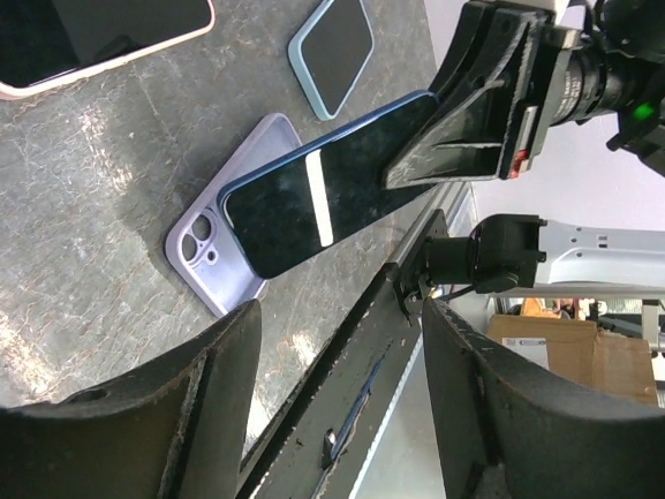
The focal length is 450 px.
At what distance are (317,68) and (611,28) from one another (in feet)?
0.722

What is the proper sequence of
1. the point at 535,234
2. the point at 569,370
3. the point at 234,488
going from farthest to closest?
the point at 569,370 → the point at 535,234 → the point at 234,488

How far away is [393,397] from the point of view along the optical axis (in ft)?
1.674

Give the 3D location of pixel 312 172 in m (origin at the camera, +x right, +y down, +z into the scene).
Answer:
(-0.011, -0.043, 0.255)

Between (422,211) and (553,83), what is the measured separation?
1.206 feet

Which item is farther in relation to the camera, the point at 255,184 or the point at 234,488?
the point at 255,184

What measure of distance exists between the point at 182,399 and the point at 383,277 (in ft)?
1.442

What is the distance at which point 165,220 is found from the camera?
0.865 feet

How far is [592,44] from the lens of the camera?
29.0 cm

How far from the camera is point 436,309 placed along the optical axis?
128 mm

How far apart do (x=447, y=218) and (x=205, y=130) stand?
503mm

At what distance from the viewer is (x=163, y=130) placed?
10.41 inches

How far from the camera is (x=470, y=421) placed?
89mm

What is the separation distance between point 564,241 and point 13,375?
0.505 meters

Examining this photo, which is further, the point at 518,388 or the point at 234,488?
the point at 234,488

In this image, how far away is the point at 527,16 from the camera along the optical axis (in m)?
0.242

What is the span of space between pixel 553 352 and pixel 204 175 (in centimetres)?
71.0

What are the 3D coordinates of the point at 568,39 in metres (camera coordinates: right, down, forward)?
(0.130, -0.116, 0.243)

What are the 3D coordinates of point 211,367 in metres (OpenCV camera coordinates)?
(-0.025, 0.024, 0.093)

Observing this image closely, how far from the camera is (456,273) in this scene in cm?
56.6

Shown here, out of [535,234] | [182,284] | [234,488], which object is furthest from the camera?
[535,234]

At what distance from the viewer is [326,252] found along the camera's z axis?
41.2cm
